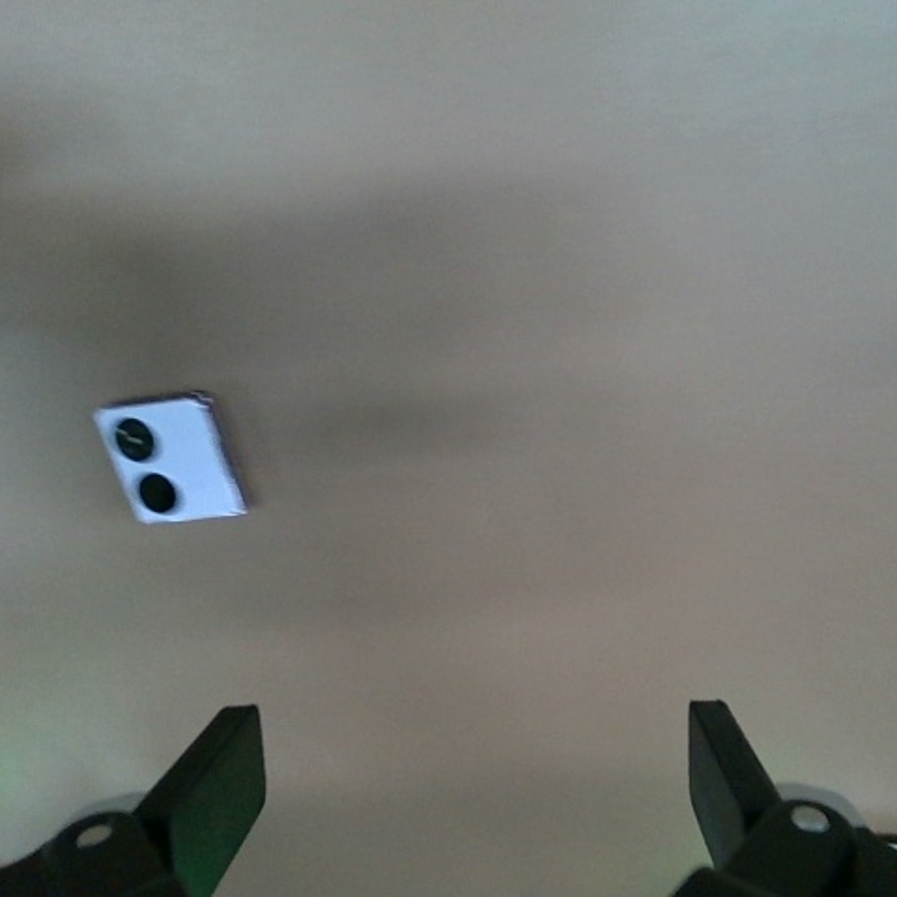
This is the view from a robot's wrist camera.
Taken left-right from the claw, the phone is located twenty-two centimetres left.
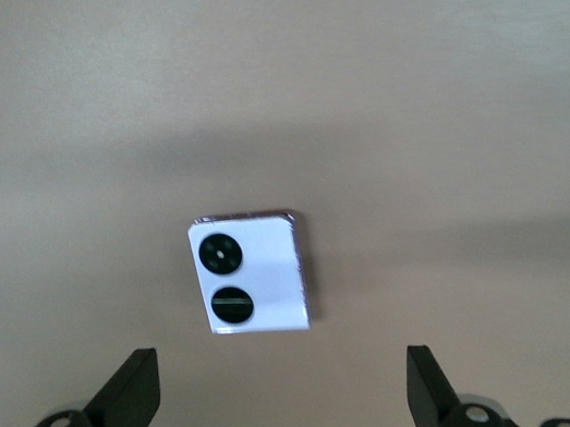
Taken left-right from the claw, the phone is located three centimetres left.
